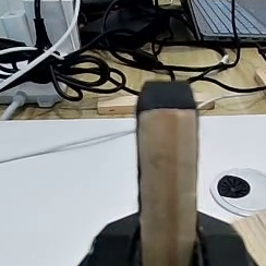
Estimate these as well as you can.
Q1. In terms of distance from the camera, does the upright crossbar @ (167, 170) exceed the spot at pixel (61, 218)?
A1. No.

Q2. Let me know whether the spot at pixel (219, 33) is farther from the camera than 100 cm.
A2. No.

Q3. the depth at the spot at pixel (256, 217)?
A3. The spot at pixel (256, 217) sits about 19.6 cm away.

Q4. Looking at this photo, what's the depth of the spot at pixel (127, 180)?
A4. Around 26.8 cm.

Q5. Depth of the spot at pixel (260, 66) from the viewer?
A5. 50.5 cm, roughly.

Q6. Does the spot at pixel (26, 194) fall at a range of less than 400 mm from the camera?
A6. Yes.

